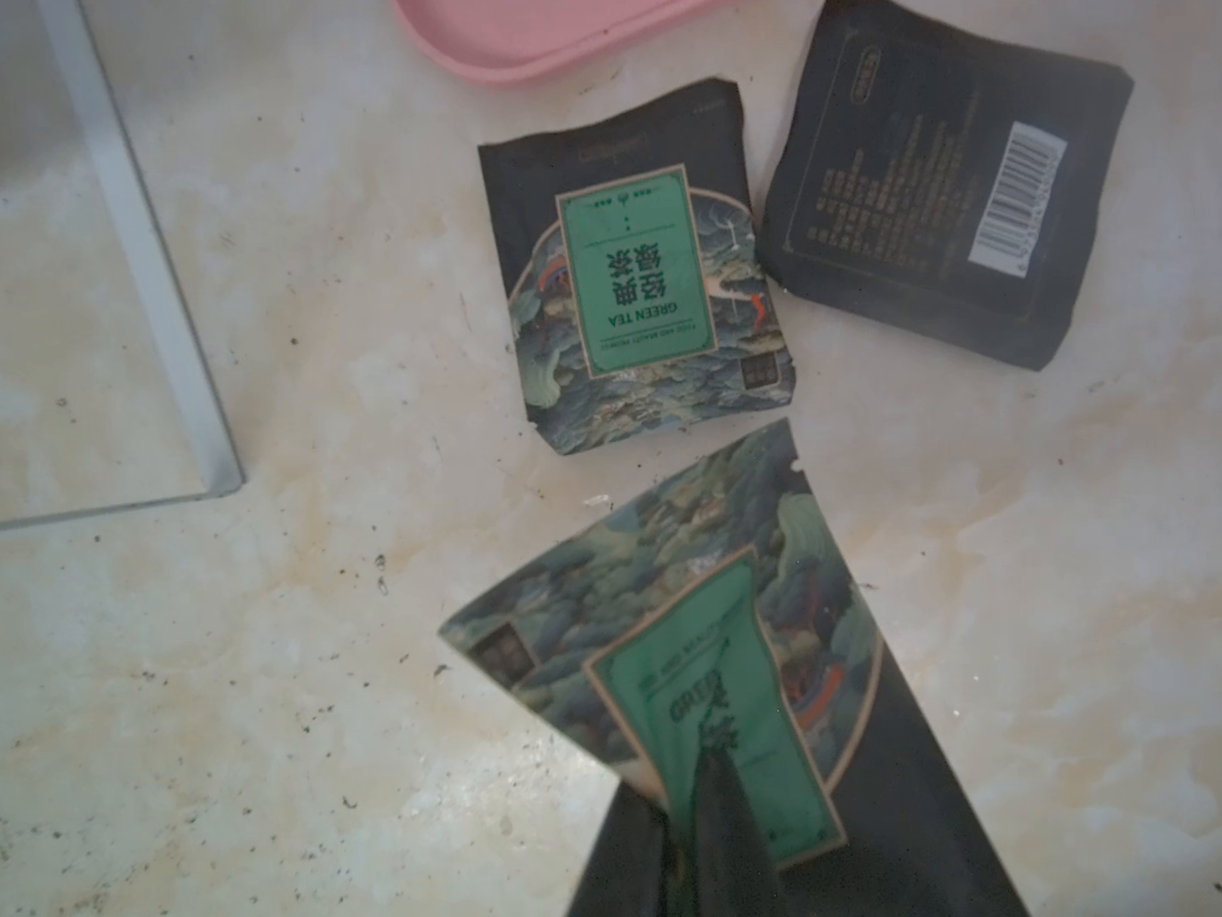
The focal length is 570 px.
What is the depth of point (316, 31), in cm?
16.8
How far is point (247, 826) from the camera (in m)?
0.18
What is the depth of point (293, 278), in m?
0.17
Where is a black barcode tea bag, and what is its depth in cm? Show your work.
Position in the image: (928, 223)
Edge pixels: (789, 134), (1095, 224)
Apparent size = √((1095 - 789)² + (224 - 134)²) = 319 px
Physical size ≈ 8.4 cm
Depth = focal length × physical size / apparent size = 570 × 8.4 / 319 = 15.0 cm
